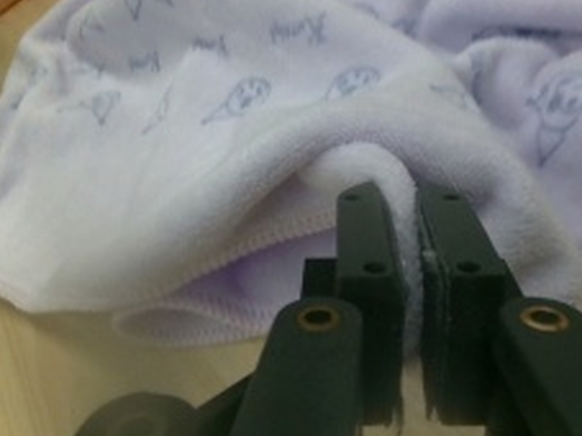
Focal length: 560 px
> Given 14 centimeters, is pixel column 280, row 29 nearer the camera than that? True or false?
false
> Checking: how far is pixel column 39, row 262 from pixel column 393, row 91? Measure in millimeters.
157 millimeters
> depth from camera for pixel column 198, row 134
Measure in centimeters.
19.9 centimeters
